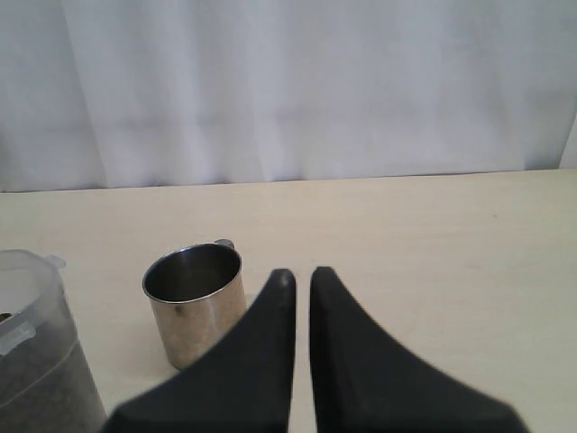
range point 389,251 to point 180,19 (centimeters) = 41.7
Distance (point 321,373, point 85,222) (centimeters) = 63.5
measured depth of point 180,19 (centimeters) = 61.4
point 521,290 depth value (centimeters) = 44.0
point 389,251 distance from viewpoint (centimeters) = 51.7
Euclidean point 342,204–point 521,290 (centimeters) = 25.9
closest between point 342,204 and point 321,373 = point 321,373
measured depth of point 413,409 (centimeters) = 5.4
